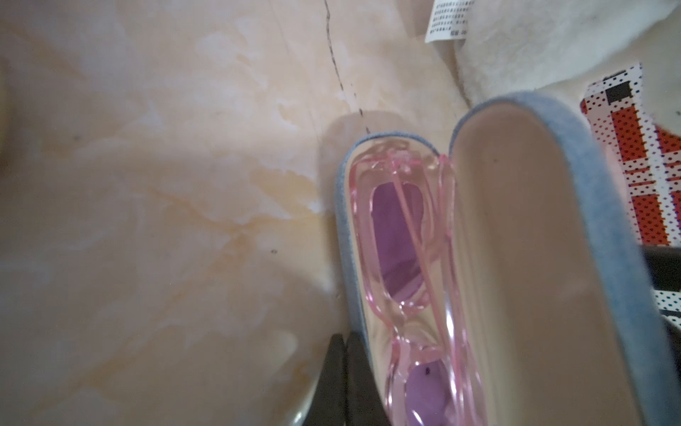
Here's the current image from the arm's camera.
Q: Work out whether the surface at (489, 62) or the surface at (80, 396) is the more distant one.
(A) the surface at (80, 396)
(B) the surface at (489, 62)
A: B
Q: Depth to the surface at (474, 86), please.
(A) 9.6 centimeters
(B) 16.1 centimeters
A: B
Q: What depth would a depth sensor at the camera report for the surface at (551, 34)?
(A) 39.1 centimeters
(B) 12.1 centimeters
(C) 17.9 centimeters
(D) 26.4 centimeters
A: B
